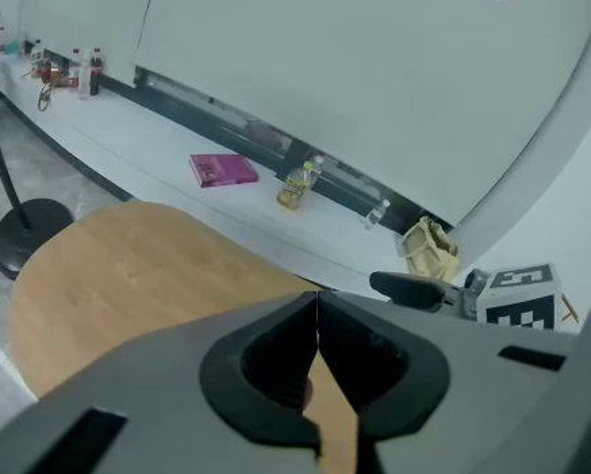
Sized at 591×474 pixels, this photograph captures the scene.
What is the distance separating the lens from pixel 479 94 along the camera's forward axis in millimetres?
466

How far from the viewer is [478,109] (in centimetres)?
50.5

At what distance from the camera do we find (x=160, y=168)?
2.234 feet

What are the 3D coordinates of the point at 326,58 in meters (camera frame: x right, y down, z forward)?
(0.093, -0.576, 0.506)

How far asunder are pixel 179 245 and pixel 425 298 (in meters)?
0.49

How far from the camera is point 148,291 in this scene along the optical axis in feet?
1.21

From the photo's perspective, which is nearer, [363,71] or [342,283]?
[363,71]

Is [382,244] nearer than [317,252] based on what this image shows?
No

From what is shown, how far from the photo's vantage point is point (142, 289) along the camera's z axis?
1.195 ft

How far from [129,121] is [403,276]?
1.16 m

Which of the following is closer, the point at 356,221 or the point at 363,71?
the point at 363,71

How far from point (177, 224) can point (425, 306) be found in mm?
532

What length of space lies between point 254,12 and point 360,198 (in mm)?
920

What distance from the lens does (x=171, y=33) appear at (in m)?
0.48

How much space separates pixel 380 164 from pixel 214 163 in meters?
0.67

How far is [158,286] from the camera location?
1.259 ft

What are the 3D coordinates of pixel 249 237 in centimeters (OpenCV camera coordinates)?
(-18.1, 0.5, 81.0)

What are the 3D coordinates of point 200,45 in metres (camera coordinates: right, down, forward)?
(-0.369, -0.670, 0.514)

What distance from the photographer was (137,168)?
715 mm

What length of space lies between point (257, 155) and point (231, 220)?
346mm

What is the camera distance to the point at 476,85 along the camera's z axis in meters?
0.45
